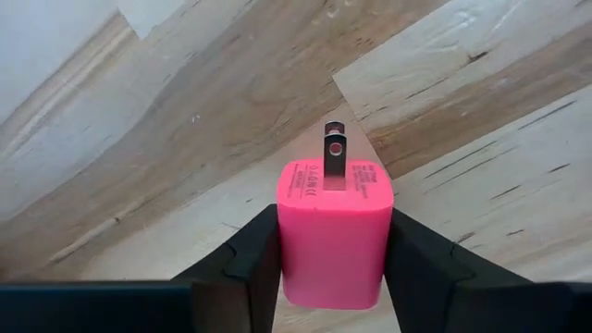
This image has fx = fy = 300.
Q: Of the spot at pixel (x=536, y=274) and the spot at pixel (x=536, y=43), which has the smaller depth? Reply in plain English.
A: Closer: the spot at pixel (x=536, y=43)
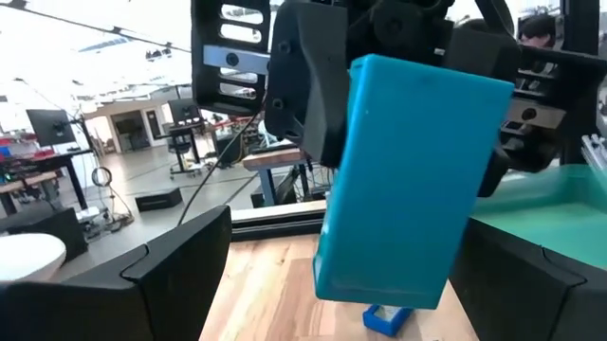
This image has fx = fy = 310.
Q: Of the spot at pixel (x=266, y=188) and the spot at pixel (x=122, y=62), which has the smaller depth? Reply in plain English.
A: Closer: the spot at pixel (x=266, y=188)
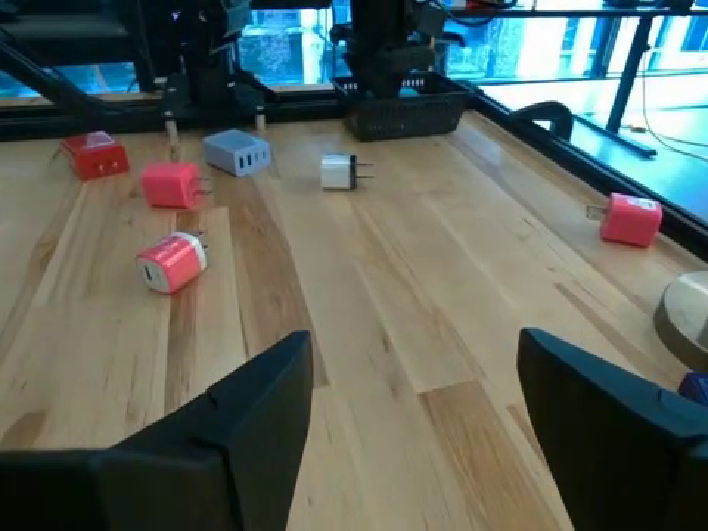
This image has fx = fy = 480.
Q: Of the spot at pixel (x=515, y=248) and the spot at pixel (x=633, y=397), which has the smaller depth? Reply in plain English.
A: Closer: the spot at pixel (x=633, y=397)
